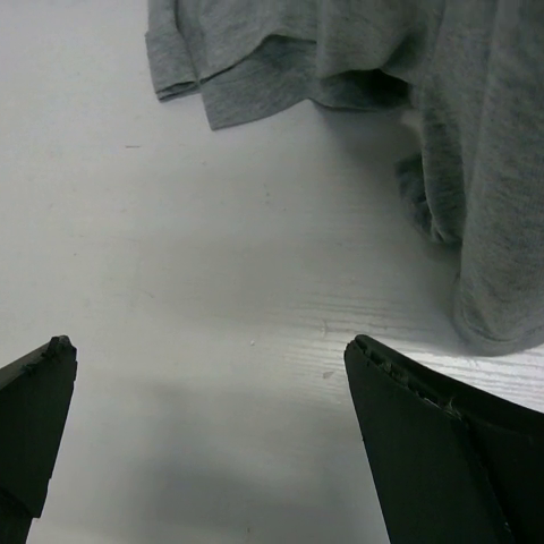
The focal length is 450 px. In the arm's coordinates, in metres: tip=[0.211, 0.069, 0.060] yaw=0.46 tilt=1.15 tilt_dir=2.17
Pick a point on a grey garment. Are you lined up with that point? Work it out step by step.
Grey garment: pixel (238, 45)
Where the gripper would land, going straight down: (260, 364)
Error right in the image ≈ 0.002 m
Error up in the image ≈ 0.165 m
Image right, in the arm's axes = (cos(yaw), sin(yaw)) = (cos(0.46), sin(0.46)) = (0.896, 0.444)
Image up, in the arm's axes = (-sin(yaw), cos(yaw)) = (-0.444, 0.896)
Move = error right · image right + error up · image up = 0.002 · (0.896, 0.444) + 0.165 · (-0.444, 0.896) = (-0.071, 0.149) m
Target = tip + move = (0.211, 0.069) + (-0.071, 0.149) = (0.140, 0.218) m
Distance to move = √((-0.071)² + 0.149²) = 0.165 m
Lined up (within 0.02 m)? 0.165 ≥ 0.02, so no
